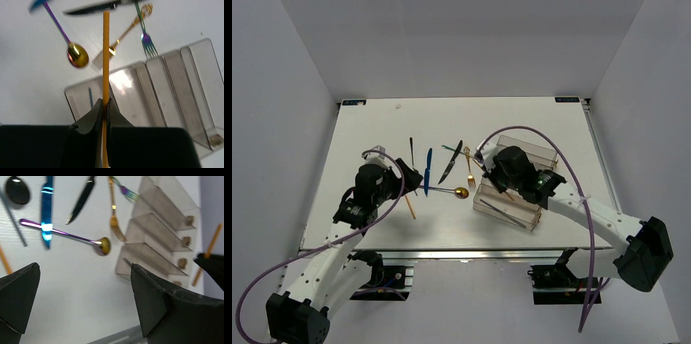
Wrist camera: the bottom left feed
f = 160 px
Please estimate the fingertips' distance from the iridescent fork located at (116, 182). roughly 0.321 metres
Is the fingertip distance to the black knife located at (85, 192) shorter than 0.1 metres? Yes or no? no
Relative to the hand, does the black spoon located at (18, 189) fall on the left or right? left
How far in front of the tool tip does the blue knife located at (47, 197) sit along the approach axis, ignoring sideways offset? roughly 0.176 metres
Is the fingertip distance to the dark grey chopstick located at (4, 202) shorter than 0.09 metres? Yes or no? no
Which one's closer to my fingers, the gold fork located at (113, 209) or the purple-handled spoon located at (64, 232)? the purple-handled spoon
